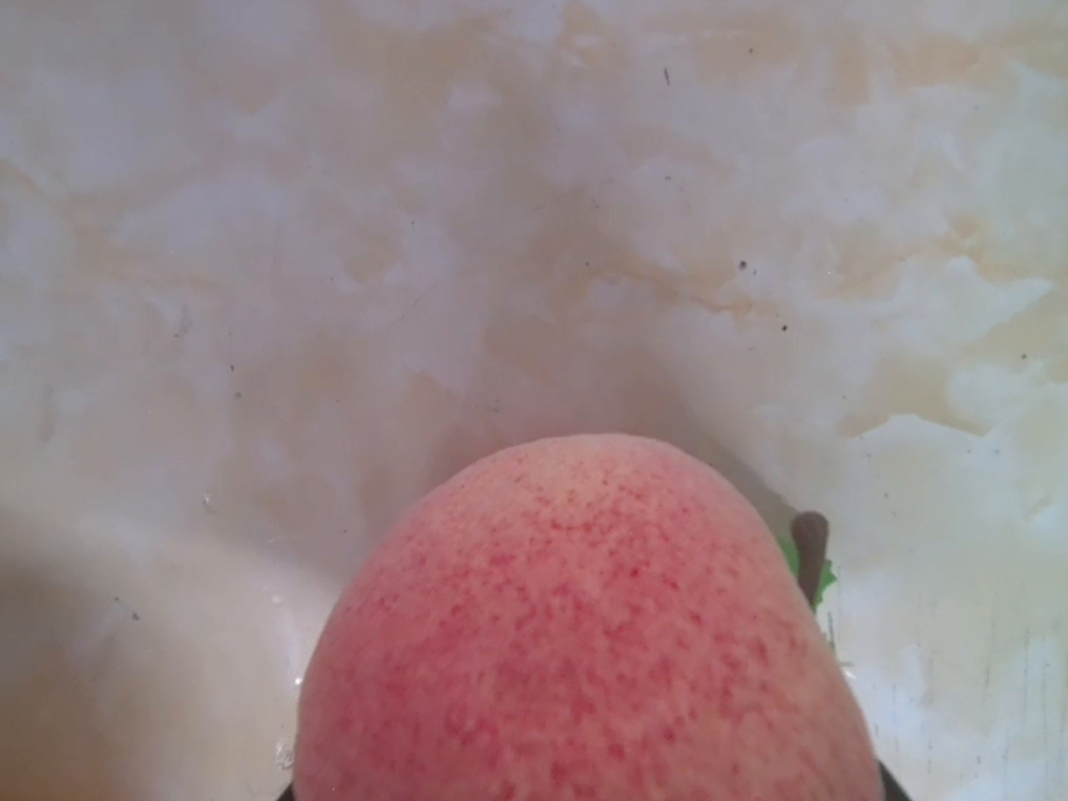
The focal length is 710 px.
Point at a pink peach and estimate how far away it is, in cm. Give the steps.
Pixel: (578, 673)
Edge pixels: (296, 746), (871, 746)
Apparent size = 871 - 296 = 575 px
Physical size: about 5.6 cm
Distance = focal length * physical size / apparent size = 710 * 5.6 / 575 = 6.9 cm
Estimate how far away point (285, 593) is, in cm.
12.2
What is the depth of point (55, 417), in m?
0.115
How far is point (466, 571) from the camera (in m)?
0.069
